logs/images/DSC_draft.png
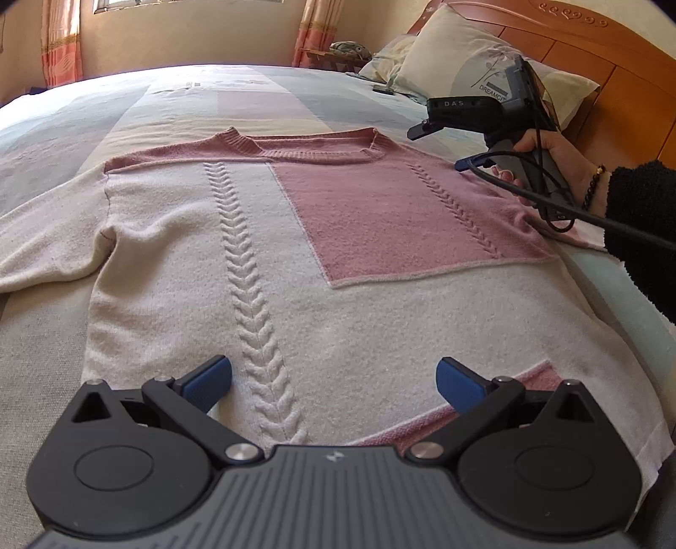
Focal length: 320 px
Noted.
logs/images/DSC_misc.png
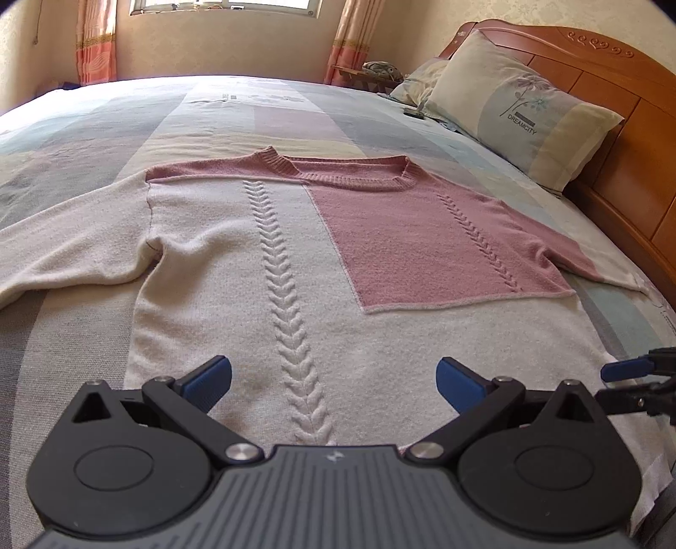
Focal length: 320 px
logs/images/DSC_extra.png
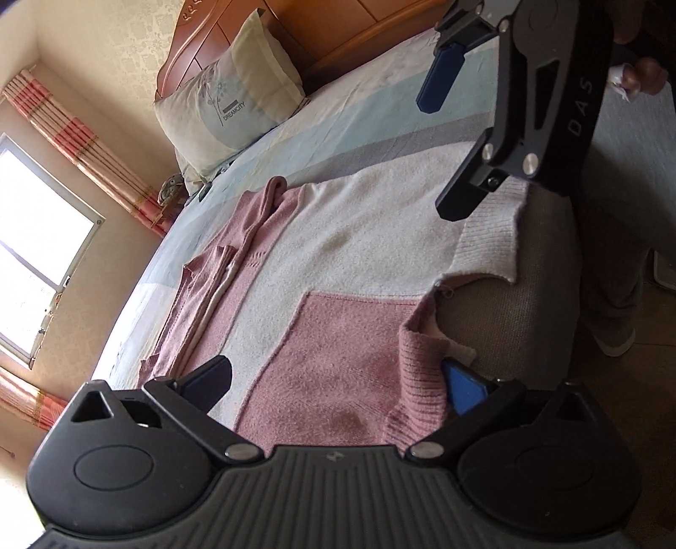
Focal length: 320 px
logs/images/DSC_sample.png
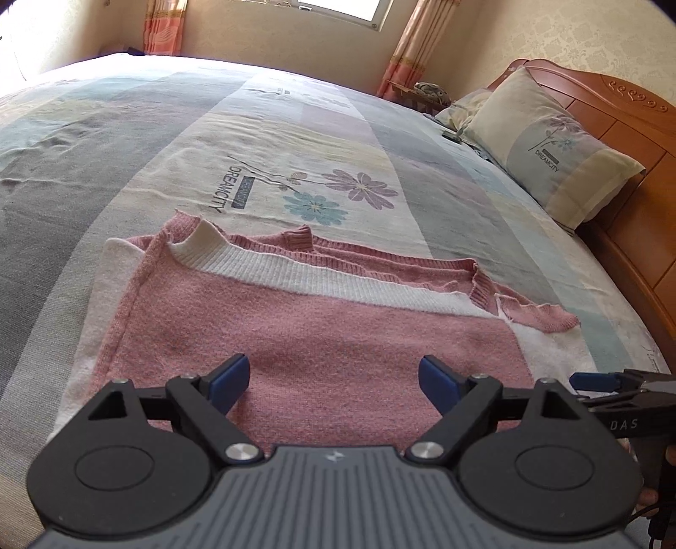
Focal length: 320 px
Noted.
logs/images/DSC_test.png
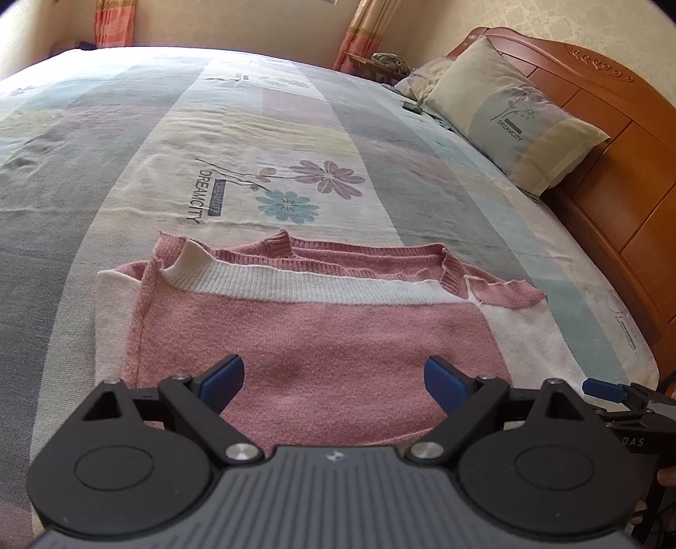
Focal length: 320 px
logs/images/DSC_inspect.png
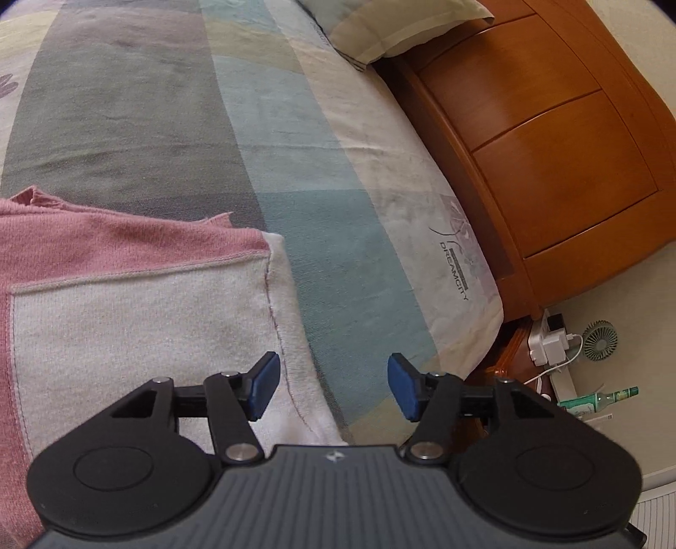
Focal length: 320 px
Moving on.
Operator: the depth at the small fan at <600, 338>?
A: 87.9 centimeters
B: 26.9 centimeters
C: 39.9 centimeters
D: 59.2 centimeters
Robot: D: 59.2 centimeters
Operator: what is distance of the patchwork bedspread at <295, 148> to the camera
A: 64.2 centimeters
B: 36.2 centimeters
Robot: B: 36.2 centimeters
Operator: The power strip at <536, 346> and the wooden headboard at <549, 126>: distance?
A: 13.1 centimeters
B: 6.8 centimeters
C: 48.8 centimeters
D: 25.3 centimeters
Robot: C: 48.8 centimeters
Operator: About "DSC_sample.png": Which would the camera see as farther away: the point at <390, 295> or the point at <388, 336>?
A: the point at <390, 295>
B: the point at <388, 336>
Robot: A: the point at <390, 295>
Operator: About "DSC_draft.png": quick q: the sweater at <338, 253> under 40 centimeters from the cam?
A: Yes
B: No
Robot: A: Yes
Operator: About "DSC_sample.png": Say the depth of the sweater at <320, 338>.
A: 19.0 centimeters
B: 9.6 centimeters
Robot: A: 19.0 centimeters
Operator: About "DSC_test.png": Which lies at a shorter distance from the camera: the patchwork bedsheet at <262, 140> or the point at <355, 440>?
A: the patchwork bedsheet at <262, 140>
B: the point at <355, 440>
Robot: B: the point at <355, 440>
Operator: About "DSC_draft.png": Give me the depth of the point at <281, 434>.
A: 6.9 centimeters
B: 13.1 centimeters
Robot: B: 13.1 centimeters
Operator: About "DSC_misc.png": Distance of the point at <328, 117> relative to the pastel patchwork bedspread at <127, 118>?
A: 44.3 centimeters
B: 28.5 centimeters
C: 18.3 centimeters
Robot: A: 44.3 centimeters
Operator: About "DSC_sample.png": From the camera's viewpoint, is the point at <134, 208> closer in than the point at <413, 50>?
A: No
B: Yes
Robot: B: Yes
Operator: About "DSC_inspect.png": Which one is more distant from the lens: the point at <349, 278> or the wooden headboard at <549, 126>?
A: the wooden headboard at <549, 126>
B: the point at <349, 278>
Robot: A: the wooden headboard at <549, 126>
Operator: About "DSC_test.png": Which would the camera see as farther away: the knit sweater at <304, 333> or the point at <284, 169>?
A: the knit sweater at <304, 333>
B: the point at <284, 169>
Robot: B: the point at <284, 169>
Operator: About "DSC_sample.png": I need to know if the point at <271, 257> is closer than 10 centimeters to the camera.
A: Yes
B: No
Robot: B: No
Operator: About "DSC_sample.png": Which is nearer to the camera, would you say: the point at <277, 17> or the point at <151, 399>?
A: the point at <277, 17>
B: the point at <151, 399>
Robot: B: the point at <151, 399>
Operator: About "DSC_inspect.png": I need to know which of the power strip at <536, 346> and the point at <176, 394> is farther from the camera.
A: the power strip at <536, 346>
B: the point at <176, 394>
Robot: A: the power strip at <536, 346>
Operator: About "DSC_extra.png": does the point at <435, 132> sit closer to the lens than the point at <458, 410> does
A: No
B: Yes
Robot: A: No
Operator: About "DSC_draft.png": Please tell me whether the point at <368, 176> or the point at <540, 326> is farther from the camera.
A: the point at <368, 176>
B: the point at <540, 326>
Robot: A: the point at <368, 176>
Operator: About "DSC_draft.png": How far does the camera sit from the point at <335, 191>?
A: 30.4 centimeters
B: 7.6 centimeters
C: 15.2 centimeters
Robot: A: 30.4 centimeters
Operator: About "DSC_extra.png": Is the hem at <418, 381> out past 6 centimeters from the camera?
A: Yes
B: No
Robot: A: Yes
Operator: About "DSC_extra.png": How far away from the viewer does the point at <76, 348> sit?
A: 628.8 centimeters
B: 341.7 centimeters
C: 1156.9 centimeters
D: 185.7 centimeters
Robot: D: 185.7 centimeters
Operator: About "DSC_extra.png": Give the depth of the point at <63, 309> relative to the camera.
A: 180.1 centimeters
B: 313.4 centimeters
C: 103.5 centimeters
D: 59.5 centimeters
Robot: A: 180.1 centimeters
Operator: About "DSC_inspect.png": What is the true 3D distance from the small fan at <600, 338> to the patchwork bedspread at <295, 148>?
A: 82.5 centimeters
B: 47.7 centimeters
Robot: A: 82.5 centimeters
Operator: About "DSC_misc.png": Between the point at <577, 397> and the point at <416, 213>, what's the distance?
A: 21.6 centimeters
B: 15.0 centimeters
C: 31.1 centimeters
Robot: C: 31.1 centimeters
